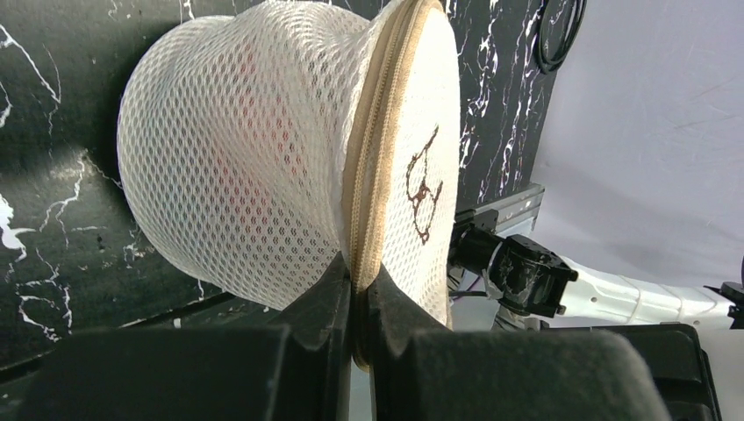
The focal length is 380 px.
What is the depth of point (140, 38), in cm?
20.2
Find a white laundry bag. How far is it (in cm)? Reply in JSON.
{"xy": [290, 113], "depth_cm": 13.3}
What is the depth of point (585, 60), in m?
0.626
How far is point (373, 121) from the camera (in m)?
0.109
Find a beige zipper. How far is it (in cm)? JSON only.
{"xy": [370, 146], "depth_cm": 10.9}
